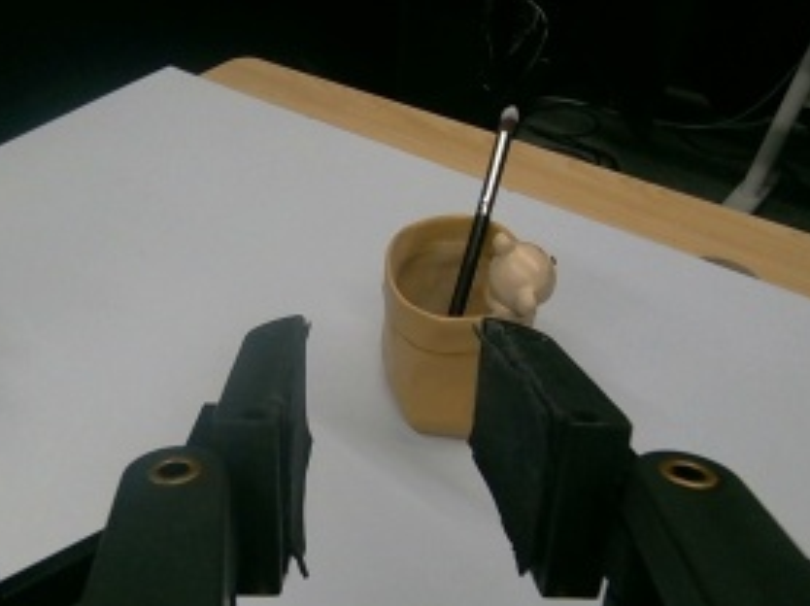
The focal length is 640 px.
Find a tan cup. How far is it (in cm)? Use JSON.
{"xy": [429, 342], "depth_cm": 27.3}
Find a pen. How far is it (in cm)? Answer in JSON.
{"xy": [467, 266], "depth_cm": 29.8}
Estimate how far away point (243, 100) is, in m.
0.592
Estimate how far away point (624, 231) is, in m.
0.417
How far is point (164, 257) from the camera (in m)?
0.433
